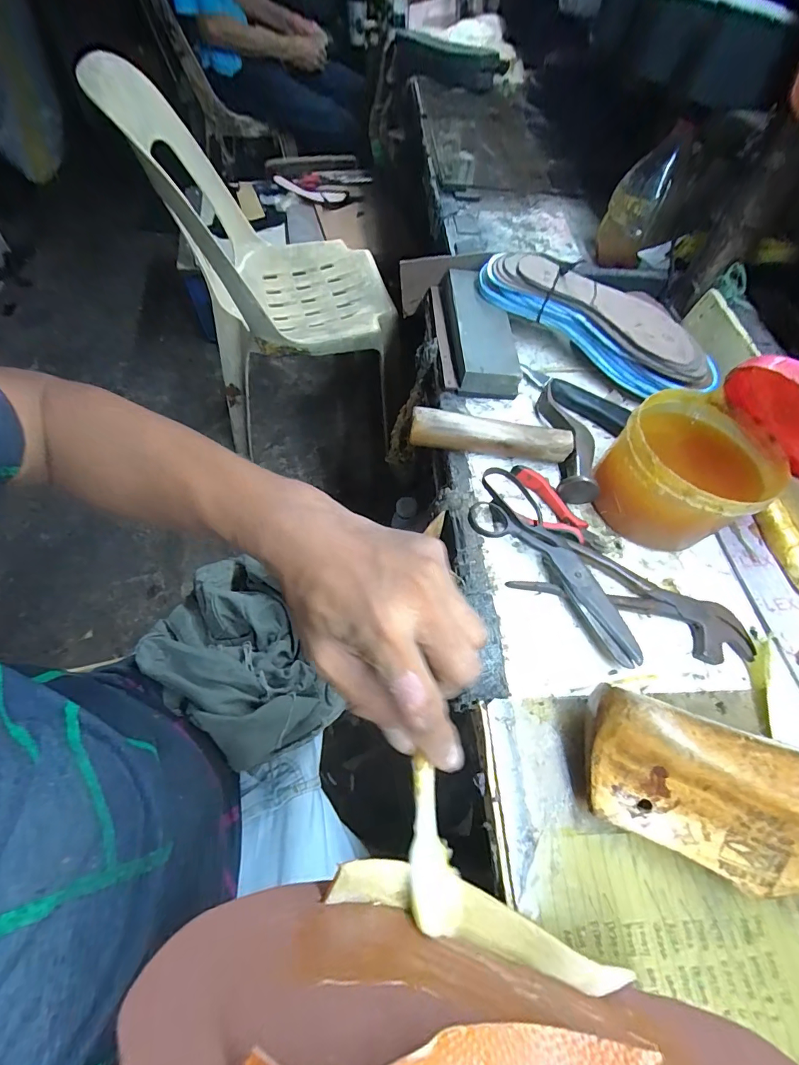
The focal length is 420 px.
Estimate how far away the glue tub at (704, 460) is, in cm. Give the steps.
Edge pixels: (617, 534), (736, 419)
Real span: about 14.4 cm
Apparent span = sqrt((736 - 617)^2 + (534 - 419)^2) = 165 px
Distance from the camera = focal length * real span / apparent span = 420 * 14.4 / 165 = 36.7 cm
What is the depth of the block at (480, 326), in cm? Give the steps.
Edge pixels: (466, 270), (494, 399)
Real span: about 15.0 cm
Apparent span = sqrt((494 - 466)^2 + (399 - 270)^2) = 132 px
Distance from the camera = focal length * real span / apparent span = 420 * 15.0 / 132 = 47.7 cm
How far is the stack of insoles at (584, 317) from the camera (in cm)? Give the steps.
Edge pixels: (497, 254), (704, 391)
Real span: about 27.9 cm
Apparent span = sqrt((704 - 497)^2 + (391 - 254)^2) = 248 px
Distance from the camera = focal length * real span / apparent span = 420 * 27.9 / 248 = 47.2 cm
